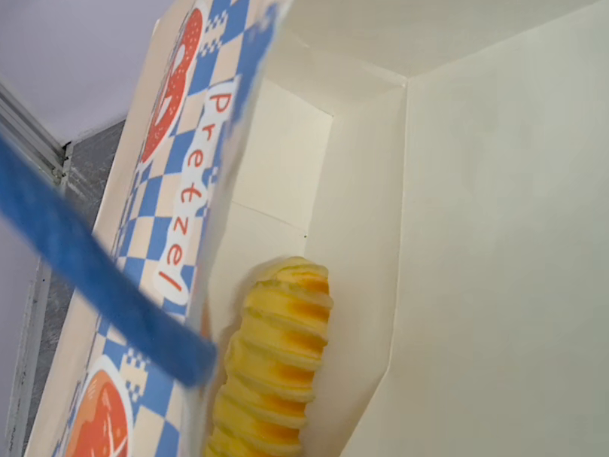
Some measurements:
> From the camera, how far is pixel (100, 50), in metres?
0.572 m
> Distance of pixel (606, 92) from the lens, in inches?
10.2 in
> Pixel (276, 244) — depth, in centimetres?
32.9 cm
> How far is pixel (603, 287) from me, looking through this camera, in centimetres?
25.7 cm
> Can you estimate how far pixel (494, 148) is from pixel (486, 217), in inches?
1.3 in
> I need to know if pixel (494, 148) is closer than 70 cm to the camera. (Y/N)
Y
